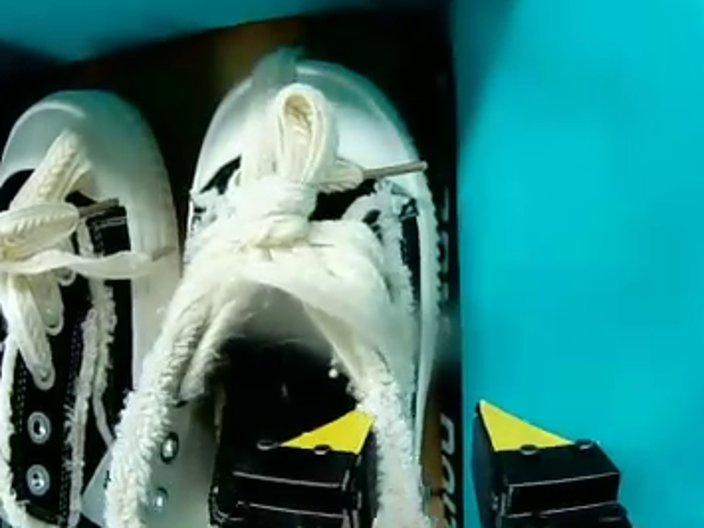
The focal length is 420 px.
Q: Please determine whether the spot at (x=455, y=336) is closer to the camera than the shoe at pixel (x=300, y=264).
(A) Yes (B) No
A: (B) No
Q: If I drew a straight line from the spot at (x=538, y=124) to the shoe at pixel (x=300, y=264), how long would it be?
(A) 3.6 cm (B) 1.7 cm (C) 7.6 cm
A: (C) 7.6 cm
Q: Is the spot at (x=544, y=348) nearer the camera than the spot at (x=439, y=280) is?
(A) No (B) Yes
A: (B) Yes
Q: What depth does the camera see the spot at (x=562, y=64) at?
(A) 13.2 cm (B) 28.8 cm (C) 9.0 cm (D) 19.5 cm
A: (C) 9.0 cm
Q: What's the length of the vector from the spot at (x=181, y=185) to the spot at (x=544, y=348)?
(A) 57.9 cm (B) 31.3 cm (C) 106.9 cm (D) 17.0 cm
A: (D) 17.0 cm
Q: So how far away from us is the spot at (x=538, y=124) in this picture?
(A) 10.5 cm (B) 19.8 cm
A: (A) 10.5 cm
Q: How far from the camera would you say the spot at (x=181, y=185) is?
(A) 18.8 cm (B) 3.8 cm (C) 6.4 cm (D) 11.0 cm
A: (A) 18.8 cm
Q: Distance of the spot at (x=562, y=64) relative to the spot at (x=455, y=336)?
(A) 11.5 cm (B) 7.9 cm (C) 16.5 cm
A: (A) 11.5 cm
